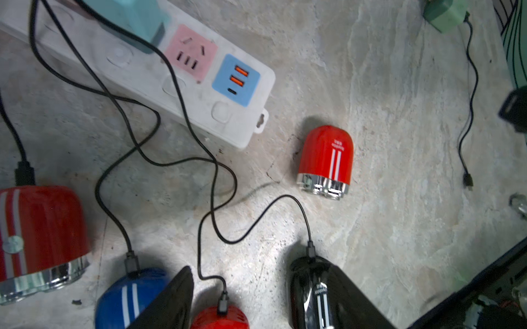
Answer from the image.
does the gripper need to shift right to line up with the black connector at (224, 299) no
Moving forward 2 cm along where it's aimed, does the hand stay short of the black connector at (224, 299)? yes
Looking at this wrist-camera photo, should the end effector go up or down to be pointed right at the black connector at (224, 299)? down
